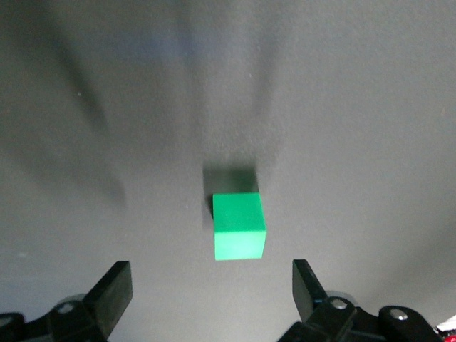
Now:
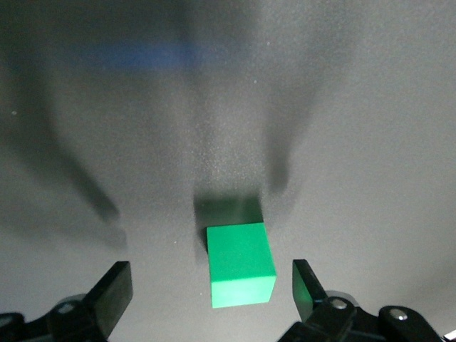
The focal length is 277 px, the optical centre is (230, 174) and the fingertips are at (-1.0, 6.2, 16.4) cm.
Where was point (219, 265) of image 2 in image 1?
[221, 223]
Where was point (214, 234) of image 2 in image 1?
[219, 199]
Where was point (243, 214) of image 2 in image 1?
[242, 184]
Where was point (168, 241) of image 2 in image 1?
[181, 205]
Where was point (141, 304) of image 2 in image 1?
[154, 266]
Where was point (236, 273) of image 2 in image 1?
[234, 227]
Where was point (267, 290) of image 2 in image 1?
[260, 245]
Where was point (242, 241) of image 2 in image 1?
[241, 205]
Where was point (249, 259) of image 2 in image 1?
[245, 218]
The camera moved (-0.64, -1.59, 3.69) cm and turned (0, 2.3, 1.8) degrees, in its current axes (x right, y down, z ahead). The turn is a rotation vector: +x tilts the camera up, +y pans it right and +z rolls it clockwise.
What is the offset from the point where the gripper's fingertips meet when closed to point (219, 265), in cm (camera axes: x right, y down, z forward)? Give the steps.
Match in image 1: (221, 223)
Lens distortion: small
Corrected for the turn = (221, 223) rotated by (0, -2.3, -1.8) degrees = (211, 224)
Parallax in y = 224 - 265 = -41 px
Pixels from centre = 224 - 174 = 50 px
Depth = (focal length · move down - pixels from centre · move ahead) / parallax = (277 · (-1.59) - 50 · 3.69) / (-41) = (-440.43 - 184.5) / (-41) = -624.93 / (-41) = 15.2 cm
Right of the camera = (x - centre x) · depth / focal length = (219 - 230) · 15.2 / 277 = -0.6 cm
Down from the camera = (y - centre y) · depth / focal length = (265 - 174) · 15.2 / 277 = 5.0 cm
Offset = (right, down, depth) - fingertips = (-0.6, 5.0, 15.2) - (-1.0, 6.2, 16.4) = (0.4, -1.2, -1.2) cm
Is that point where the fingertips would close? maybe
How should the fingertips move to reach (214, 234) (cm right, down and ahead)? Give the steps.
Match in image 1: (219, 199)
Lens distortion: small
Corrected for the turn = (219, 199) rotated by (0, -2.3, -1.8) degrees = (209, 200)
Parallax in y = 200 - 234 = -34 px
Pixels from centre = 200 - 174 = 26 px
Depth = (focal length · move down - pixels from centre · move ahead) / parallax = (277 · (-1.59) - 26 · 3.69) / (-34) = (-440.43 - 95.94) / (-34) = -536.37 / (-34) = 15.8 cm
Right of the camera = (x - centre x) · depth / focal length = (214 - 230) · 15.8 / 277 = -0.9 cm
Down from the camera = (y - centre y) · depth / focal length = (234 - 174) · 15.8 / 277 = 3.4 cm
Offset = (right, down, depth) - fingertips = (-0.9, 3.4, 15.8) - (-1.0, 6.2, 16.4) = (0.1, -2.8, -0.6) cm
Is that point where the fingertips would close? no
